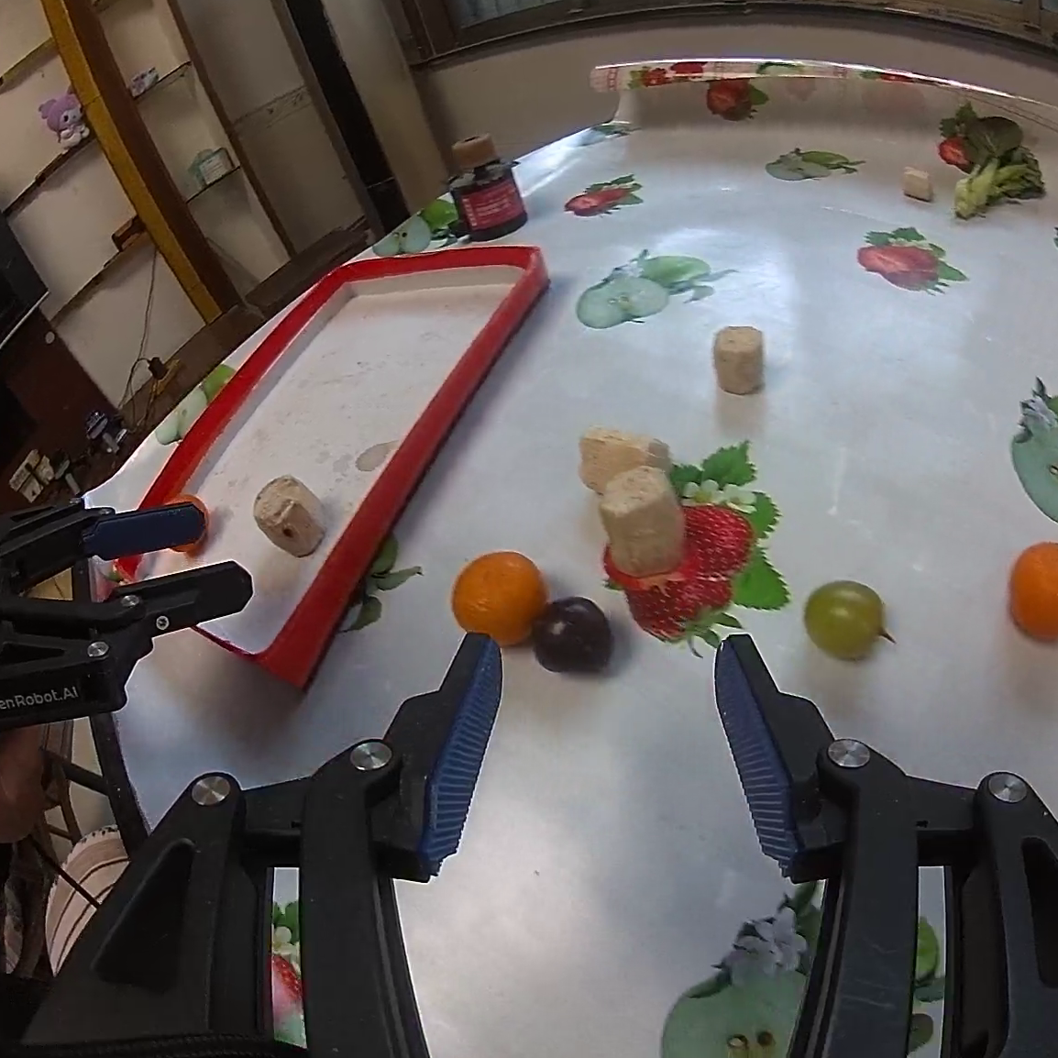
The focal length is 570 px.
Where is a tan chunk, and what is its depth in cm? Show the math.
Location: (643, 518)
Edges: (630, 470), (656, 573)
Size in pixels = √((656 − 630)² + (573 − 470)²) = 106 px
Physical size ≈ 3.9 cm
Distance from the camera = focal length × physical size / size in pixels = 570 × 3.9 / 106 = 21.0 cm
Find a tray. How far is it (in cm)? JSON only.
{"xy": [352, 394], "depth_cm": 33.5}
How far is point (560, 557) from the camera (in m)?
0.23
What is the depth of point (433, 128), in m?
1.85
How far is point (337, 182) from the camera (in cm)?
182.3
